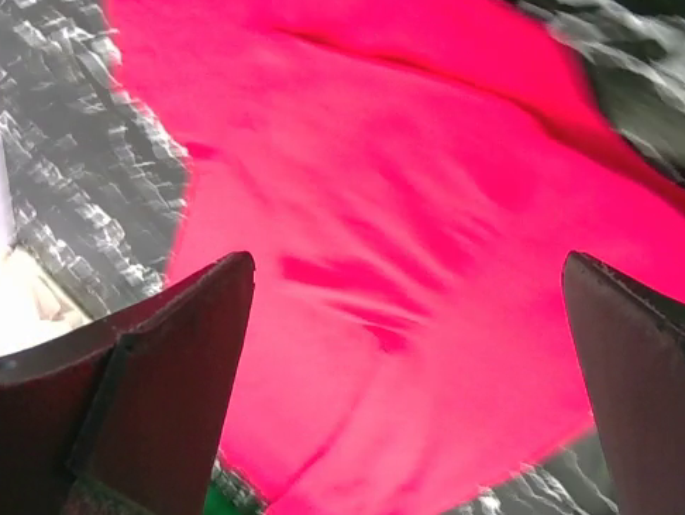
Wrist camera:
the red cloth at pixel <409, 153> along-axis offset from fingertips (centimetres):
12.2
